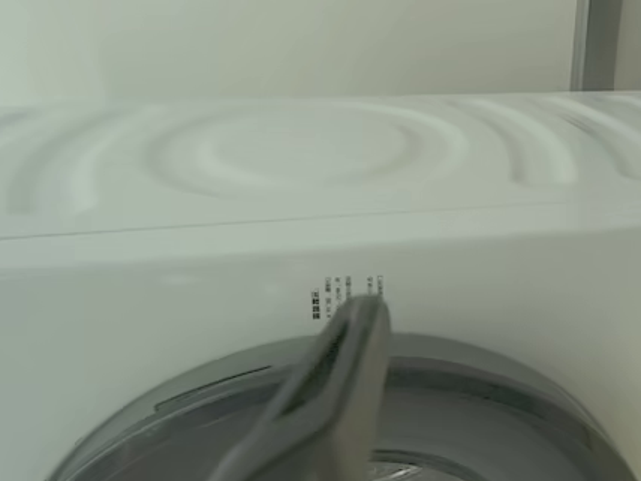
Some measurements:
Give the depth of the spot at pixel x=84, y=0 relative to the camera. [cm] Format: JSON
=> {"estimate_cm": 103.4}
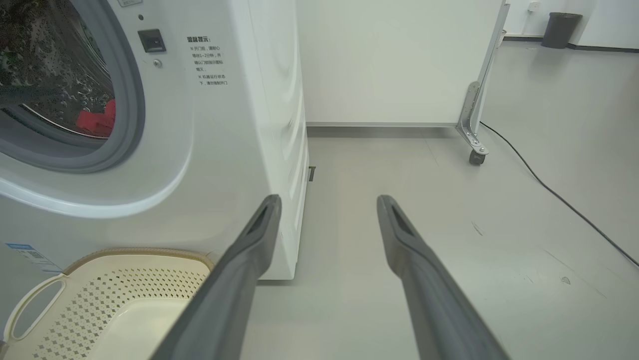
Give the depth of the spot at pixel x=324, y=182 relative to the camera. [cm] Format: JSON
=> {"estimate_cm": 81.3}
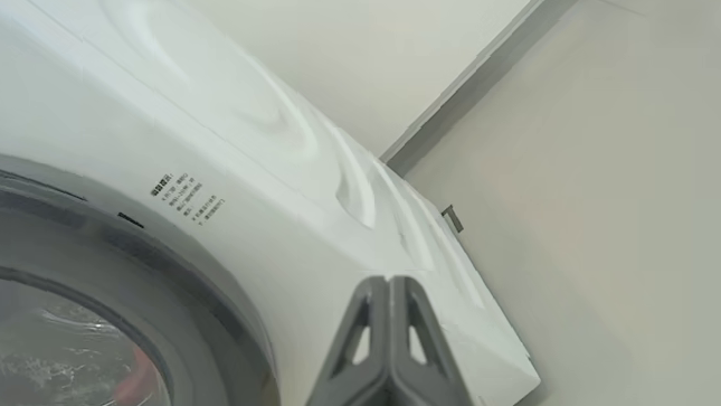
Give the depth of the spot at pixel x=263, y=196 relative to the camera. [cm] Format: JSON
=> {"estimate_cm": 43.0}
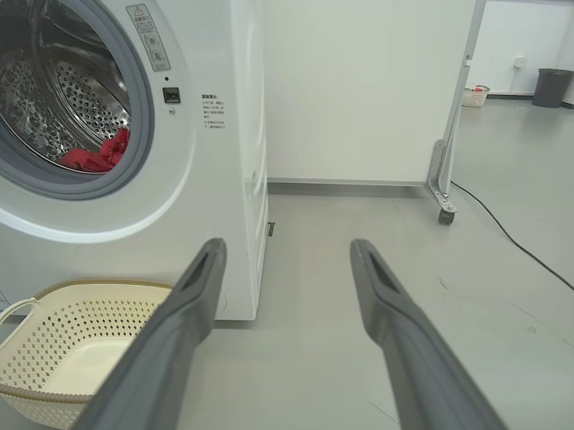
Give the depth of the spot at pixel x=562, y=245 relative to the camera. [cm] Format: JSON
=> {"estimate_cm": 94.7}
